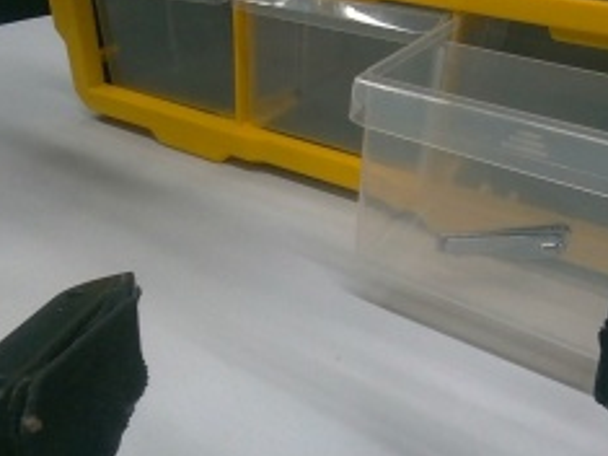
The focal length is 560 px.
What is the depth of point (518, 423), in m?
0.20
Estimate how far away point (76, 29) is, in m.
0.36
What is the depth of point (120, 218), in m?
0.30
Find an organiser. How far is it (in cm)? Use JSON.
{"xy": [562, 177], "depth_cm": 16.1}
